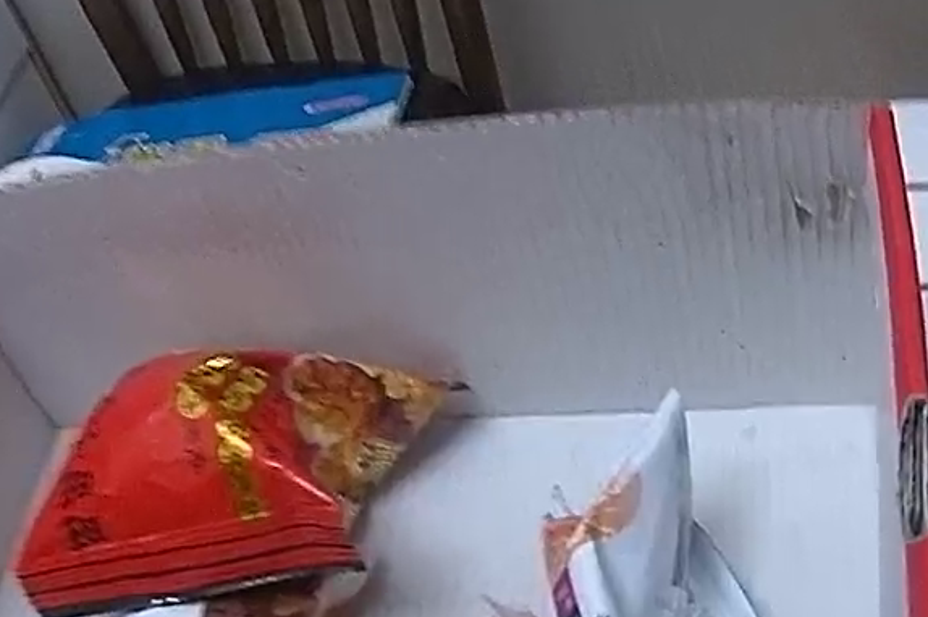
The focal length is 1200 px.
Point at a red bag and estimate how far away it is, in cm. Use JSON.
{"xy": [215, 474], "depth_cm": 28.5}
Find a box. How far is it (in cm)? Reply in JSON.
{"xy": [566, 270], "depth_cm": 30.4}
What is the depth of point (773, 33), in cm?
109.2
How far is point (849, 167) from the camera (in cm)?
25.9
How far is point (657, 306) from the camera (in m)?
0.305
